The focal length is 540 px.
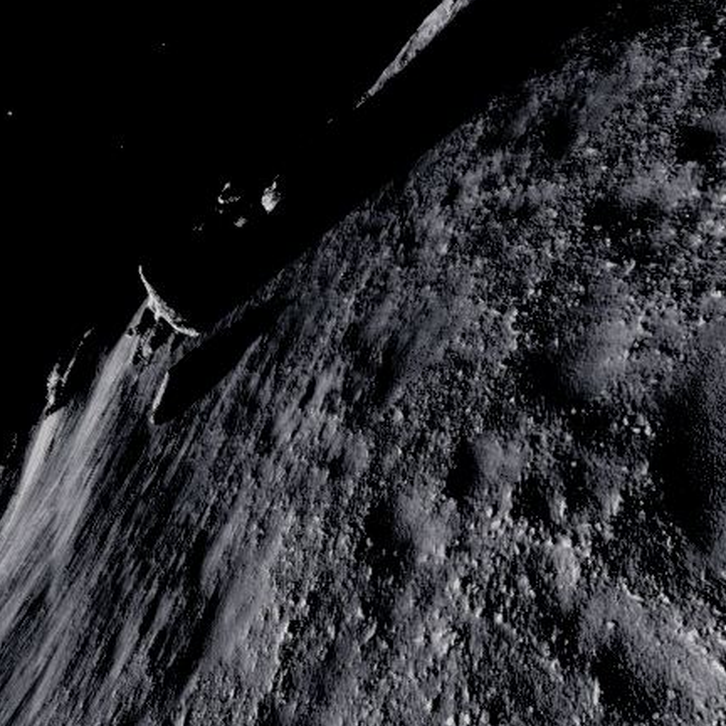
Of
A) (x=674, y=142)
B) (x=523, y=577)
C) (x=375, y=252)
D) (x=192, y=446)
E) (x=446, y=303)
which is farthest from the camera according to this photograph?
(x=192, y=446)

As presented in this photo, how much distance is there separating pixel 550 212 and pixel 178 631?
720 cm

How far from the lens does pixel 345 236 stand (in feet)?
38.8

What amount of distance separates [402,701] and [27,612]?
42.8 feet

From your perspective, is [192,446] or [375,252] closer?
[375,252]

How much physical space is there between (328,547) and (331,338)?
442 centimetres

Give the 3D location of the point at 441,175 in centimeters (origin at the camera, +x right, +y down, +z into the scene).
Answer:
(145, -334, 1021)

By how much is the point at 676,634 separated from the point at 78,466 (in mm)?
19727

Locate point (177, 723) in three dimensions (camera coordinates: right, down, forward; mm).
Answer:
(-2033, 3951, 5568)

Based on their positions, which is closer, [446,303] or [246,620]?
[246,620]

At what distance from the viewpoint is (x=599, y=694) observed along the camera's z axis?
2749 millimetres

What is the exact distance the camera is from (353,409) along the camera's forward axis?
710 centimetres

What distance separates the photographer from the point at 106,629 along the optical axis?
29.0 feet

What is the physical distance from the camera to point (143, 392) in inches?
662

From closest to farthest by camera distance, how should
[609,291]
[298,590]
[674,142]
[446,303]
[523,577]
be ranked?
[523,577] → [609,291] → [298,590] → [674,142] → [446,303]

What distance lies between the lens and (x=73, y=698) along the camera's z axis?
8.01 m

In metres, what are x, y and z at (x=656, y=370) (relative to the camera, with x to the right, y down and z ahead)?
(2.27, 0.06, 4.06)

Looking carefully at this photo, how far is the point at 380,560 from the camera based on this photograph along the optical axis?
4867 millimetres

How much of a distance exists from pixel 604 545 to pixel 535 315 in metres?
2.87

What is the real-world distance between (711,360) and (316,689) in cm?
411

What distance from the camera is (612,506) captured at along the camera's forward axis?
3.52 m

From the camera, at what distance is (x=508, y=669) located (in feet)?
10.7
